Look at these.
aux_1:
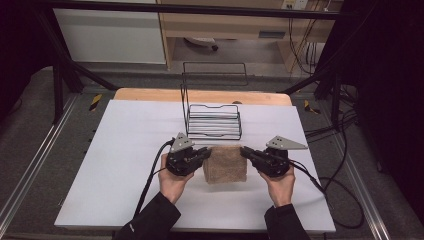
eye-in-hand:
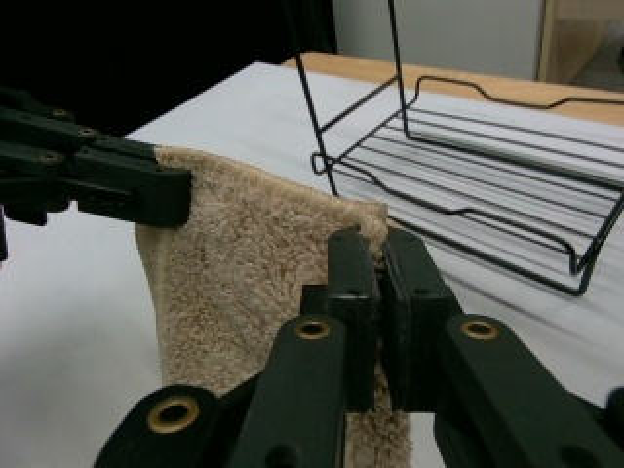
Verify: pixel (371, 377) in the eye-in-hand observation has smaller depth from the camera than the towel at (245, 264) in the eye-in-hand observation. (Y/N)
Y.
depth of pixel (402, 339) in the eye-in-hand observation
Maybe 0.076 m.
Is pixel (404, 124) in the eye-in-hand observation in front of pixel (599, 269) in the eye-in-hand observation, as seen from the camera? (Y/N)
N.
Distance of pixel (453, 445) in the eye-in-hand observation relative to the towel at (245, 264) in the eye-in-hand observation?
0.095 m or so.
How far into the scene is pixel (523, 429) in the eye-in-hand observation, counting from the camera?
The camera is 0.047 m from pixel (523, 429) in the eye-in-hand observation.
